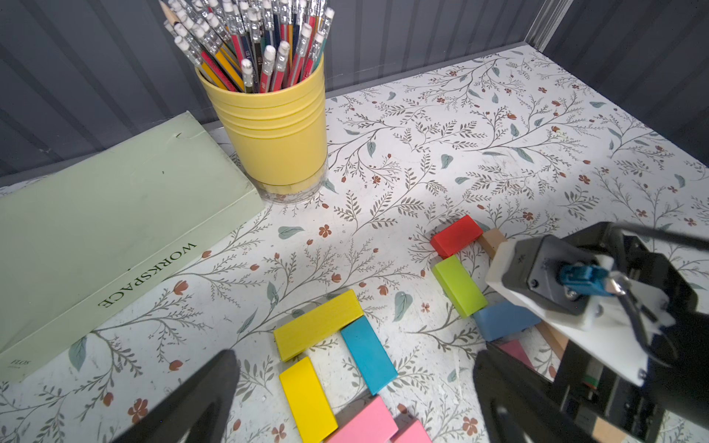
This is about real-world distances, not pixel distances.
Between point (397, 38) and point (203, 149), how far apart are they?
15.75 inches

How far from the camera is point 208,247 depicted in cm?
30.1

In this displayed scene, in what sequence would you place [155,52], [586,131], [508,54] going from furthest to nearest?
[508,54]
[586,131]
[155,52]

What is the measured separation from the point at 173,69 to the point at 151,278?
288 millimetres

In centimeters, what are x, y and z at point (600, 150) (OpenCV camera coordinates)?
(40.8, -10.8, 41.0)

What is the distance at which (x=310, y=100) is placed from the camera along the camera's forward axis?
0.232 m

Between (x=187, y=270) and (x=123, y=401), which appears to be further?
(x=187, y=270)

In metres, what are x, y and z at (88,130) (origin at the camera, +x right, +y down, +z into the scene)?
(-0.403, -0.127, 0.375)

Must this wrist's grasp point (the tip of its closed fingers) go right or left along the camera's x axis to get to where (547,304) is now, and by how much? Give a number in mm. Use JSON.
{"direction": "right", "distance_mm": 108}

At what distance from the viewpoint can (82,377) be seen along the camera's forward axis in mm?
234

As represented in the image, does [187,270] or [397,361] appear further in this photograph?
[187,270]

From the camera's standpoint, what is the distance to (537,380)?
0.177 metres

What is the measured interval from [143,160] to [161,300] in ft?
0.552

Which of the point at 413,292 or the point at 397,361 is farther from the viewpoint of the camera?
the point at 413,292

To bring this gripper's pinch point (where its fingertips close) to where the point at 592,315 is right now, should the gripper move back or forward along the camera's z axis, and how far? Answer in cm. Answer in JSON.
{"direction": "forward", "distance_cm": 3.3}

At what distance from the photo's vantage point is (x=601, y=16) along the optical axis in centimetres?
50.9

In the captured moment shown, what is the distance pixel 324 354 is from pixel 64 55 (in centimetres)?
46.1

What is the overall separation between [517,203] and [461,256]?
0.415 ft

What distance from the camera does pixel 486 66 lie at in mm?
523

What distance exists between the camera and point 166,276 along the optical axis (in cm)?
28.2

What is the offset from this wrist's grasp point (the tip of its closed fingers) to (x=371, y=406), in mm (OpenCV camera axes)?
(15, 104, 124)

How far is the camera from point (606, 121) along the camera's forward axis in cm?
44.8

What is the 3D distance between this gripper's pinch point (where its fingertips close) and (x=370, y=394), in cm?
17.7

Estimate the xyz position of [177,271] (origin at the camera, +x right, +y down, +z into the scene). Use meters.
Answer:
(-0.204, 0.055, 0.288)

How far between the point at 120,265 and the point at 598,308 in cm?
38.0

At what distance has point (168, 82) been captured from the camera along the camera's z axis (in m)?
0.374

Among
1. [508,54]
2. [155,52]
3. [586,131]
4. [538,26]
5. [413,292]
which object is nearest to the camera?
[413,292]
